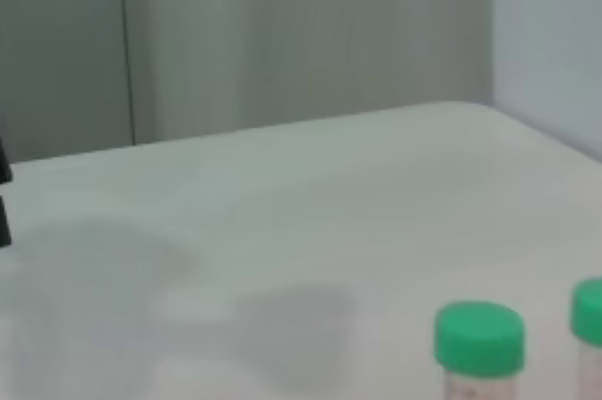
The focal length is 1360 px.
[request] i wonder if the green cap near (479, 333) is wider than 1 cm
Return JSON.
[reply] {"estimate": true}
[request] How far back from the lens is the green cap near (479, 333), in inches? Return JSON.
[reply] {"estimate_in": 13.5}
